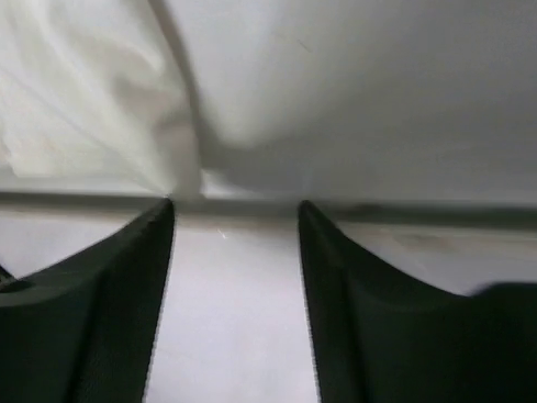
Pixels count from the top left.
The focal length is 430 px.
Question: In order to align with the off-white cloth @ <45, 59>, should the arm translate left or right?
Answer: Left.

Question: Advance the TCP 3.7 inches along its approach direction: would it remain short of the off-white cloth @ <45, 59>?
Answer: No.

